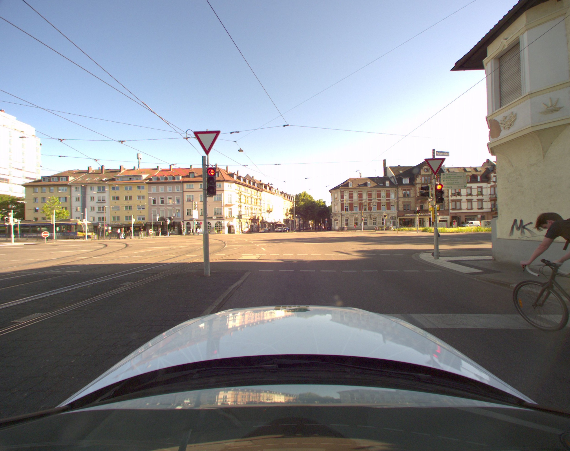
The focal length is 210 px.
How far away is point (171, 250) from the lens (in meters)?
13.7

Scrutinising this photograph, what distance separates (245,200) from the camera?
66231mm

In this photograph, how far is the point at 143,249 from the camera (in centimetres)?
1440

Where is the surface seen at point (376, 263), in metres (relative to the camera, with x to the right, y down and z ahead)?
(3.40, 1.49, 8.28)

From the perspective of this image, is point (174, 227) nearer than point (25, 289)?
No

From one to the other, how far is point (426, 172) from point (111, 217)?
282 ft

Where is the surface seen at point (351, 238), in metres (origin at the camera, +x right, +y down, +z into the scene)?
(6.27, 1.41, 21.28)

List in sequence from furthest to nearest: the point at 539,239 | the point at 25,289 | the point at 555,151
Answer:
the point at 555,151
the point at 25,289
the point at 539,239

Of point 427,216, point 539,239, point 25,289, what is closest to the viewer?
point 539,239

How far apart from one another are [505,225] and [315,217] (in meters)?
67.7

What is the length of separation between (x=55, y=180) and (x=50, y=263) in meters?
76.8

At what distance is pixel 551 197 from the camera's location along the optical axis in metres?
5.98

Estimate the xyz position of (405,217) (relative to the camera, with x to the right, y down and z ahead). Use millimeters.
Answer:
(31345, -1907, 57170)

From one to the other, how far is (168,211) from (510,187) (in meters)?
65.4

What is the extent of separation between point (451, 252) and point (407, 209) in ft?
174

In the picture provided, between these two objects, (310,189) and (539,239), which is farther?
(310,189)

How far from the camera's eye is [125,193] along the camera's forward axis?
58511 mm

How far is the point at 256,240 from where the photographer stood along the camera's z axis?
807 inches

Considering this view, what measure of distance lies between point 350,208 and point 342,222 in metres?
4.36

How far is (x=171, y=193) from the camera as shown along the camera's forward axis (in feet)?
191

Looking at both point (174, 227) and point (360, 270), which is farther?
point (174, 227)

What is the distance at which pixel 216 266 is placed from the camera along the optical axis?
7751 millimetres

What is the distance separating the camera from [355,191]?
5746cm
